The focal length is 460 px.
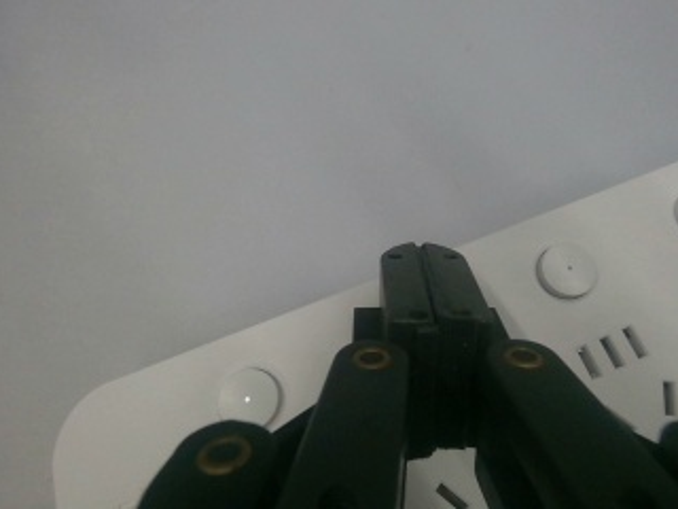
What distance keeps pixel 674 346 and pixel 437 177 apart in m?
0.086

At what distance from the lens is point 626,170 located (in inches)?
6.02

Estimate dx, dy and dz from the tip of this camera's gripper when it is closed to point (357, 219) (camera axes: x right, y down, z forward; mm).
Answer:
(-10, -20, 43)

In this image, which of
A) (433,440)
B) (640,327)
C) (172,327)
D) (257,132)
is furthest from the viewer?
(257,132)

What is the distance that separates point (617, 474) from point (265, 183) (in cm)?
13.6

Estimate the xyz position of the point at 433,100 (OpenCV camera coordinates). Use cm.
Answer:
(3.5, -5.7, 16.9)

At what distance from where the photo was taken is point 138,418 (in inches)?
4.20

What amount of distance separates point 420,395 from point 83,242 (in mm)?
133

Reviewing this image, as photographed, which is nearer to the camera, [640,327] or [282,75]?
[640,327]

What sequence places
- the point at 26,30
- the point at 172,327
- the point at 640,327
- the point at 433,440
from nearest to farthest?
the point at 433,440, the point at 640,327, the point at 172,327, the point at 26,30

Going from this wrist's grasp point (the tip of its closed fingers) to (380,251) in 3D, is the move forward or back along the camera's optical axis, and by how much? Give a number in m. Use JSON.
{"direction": "forward", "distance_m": 0.038}

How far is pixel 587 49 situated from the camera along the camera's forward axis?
17.2cm

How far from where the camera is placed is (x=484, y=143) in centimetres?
16.1

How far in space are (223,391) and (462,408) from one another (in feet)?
0.186

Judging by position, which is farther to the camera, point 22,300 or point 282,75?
point 282,75

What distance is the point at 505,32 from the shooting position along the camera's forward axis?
177 mm

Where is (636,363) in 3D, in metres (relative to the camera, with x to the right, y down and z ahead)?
(0.069, 0.025, 0.102)

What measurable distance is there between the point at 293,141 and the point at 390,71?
47 millimetres

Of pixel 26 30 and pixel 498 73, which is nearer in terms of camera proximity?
pixel 498 73

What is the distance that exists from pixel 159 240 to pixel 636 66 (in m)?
0.186

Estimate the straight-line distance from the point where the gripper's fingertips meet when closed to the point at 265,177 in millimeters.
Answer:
74

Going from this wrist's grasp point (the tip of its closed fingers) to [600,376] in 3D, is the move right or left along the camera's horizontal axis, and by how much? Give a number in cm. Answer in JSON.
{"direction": "right", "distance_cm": 4.4}

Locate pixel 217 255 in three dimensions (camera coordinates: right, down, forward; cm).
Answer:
(-4.0, 0.0, 15.3)

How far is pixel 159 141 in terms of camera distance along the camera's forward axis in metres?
0.170

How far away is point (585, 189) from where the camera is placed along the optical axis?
15.2cm

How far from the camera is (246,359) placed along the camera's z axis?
0.359 feet

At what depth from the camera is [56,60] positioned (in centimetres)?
18.6
